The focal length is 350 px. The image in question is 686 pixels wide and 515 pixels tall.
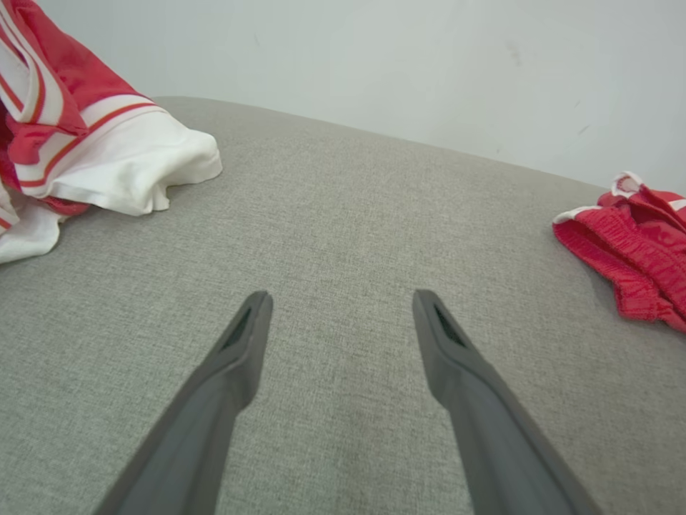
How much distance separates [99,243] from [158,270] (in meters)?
0.045

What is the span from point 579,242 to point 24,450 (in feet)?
1.068

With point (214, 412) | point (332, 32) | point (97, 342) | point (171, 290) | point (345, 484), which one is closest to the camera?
point (214, 412)

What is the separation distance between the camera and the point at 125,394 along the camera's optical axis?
5.75 inches

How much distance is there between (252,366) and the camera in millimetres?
80

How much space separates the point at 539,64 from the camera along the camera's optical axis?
0.550 metres

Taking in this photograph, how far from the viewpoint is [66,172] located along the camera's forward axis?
190 millimetres

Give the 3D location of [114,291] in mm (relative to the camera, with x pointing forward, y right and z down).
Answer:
(179, -119, 18)

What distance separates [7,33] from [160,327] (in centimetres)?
16.4

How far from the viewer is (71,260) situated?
19.0cm

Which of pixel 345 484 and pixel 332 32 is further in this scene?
pixel 332 32

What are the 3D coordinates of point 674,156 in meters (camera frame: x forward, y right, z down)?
(0.600, 0.572, -0.174)

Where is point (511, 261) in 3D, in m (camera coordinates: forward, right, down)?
(0.236, 0.110, 0.003)

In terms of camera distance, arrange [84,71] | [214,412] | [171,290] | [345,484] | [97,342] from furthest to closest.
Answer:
[84,71] > [171,290] > [97,342] > [345,484] > [214,412]

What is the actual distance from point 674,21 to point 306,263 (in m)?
0.662

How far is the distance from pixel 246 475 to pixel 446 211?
216 millimetres

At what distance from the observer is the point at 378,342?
178 millimetres

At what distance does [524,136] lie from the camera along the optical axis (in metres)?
0.626

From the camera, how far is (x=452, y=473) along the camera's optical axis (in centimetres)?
14.2

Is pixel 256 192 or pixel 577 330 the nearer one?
pixel 577 330

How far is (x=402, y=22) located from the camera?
0.544 m

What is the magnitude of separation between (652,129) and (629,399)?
62.0 cm

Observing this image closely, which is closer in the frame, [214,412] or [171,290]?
[214,412]
